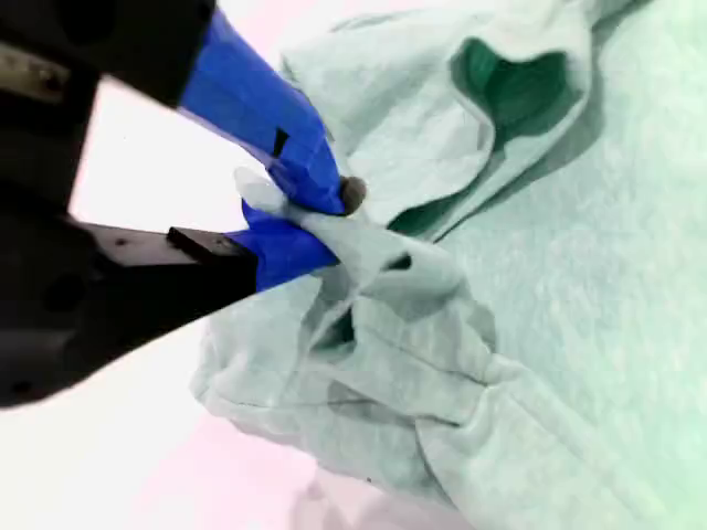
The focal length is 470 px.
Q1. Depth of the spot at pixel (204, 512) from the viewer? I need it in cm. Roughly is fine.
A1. Estimated at 18 cm.

